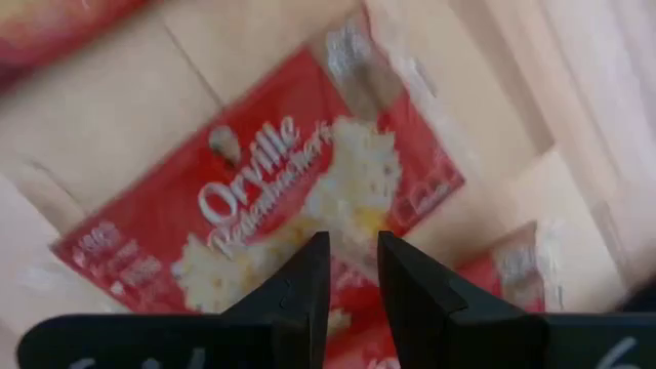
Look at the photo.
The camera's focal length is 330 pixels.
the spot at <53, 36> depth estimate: 4.9 inches.
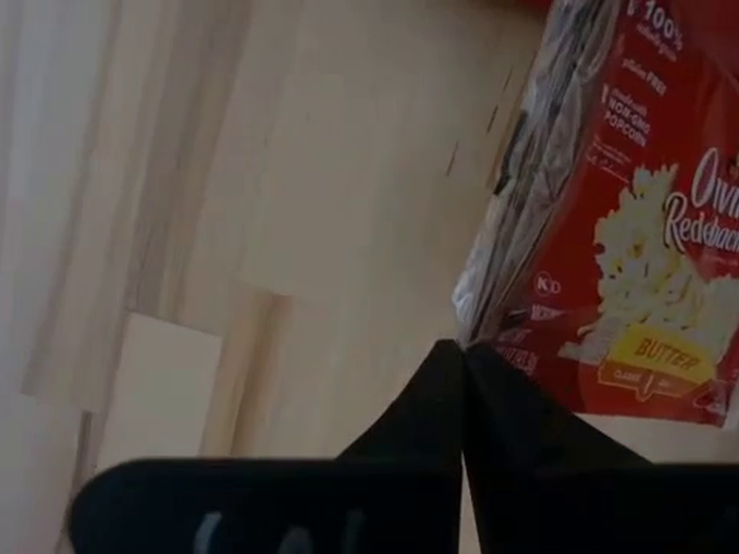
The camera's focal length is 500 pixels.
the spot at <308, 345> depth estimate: 8.4 inches.
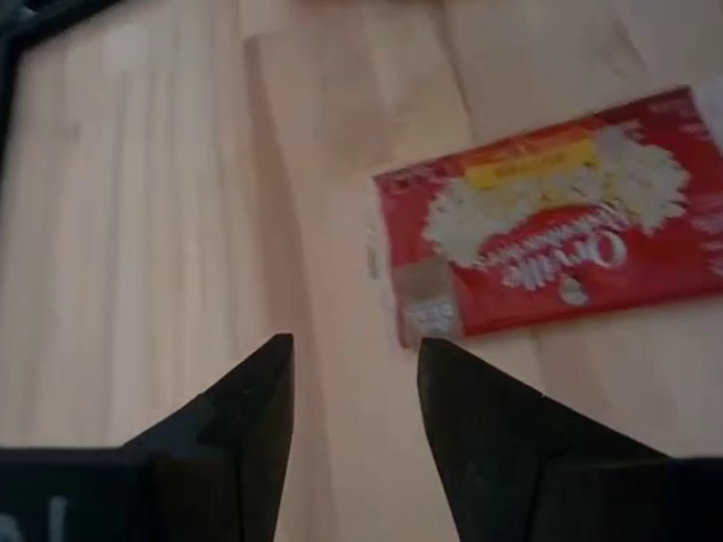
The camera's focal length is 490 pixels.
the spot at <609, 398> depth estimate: 8.7 inches.
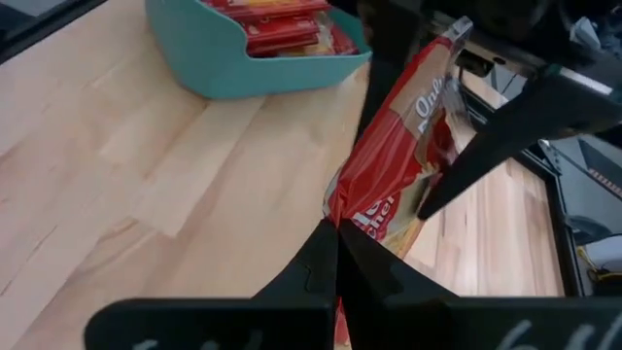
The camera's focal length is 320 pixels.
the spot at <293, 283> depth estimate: 2.4 inches.
